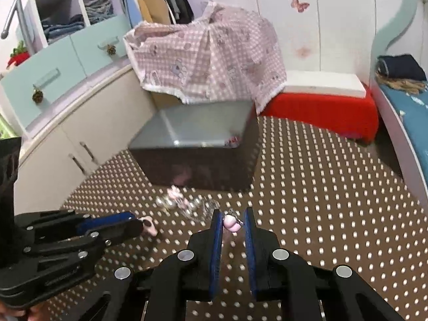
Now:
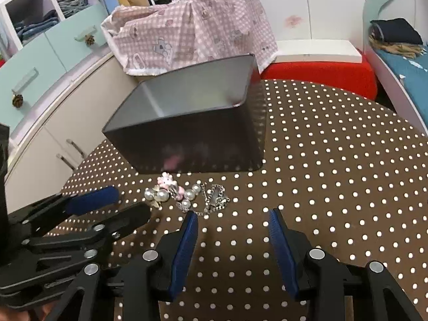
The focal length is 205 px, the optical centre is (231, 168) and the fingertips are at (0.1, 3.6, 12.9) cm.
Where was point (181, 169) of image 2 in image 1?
[187, 185]
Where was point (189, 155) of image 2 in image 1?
[194, 176]
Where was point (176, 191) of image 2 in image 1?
[182, 201]
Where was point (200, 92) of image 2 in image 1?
[208, 127]
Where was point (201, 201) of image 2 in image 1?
[200, 212]
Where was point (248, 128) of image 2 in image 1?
[240, 161]
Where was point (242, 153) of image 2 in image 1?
[235, 179]
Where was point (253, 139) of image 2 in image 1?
[245, 169]
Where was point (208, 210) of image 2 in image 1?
[205, 218]
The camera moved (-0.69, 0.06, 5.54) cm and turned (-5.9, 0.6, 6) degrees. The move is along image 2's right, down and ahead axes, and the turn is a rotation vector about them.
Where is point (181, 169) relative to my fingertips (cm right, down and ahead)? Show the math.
Same point in image 1: (187, 185)
Lens distortion: small
Without the rotation = (187, 185) rotated by (5.9, -0.6, -6) degrees = (186, 169)
Parallax in x = 186 − 181 = 5 px, too small to triangulate
Depth ≈ 19.4 cm
Right of the camera = (x − centre x) × depth ÷ focal length = (181 − 231) × 19.4 ÷ 205 = -4.7 cm
Down from the camera = (y − centre y) × depth ÷ focal length = (169 − 168) × 19.4 ÷ 205 = 0.1 cm
From the fingertips = (right, down, depth) − fingertips = (-4.7, 0.1, 19.4) − (0.1, 3.6, 12.9) = (-4.8, -3.5, 6.5) cm
Between the fingers? no
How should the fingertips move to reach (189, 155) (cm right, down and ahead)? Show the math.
Same point in image 1: (194, 176)
Lens distortion: small
Without the rotation = (194, 176) rotated by (5.9, -0.6, -6) degrees = (192, 159)
Parallax in y = 159 − 155 = 4 px, too small to triangulate
Depth ≈ 17.5 cm
Right of the camera = (x − centre x) × depth ÷ focal length = (189 − 231) × 17.5 ÷ 205 = -3.6 cm
Down from the camera = (y − centre y) × depth ÷ focal length = (155 − 168) × 17.5 ÷ 205 = -1.1 cm
From the fingertips = (right, down, depth) − fingertips = (-3.6, -1.1, 17.5) − (0.1, 3.6, 12.9) = (-3.7, -4.7, 4.6) cm
Between the fingers? no
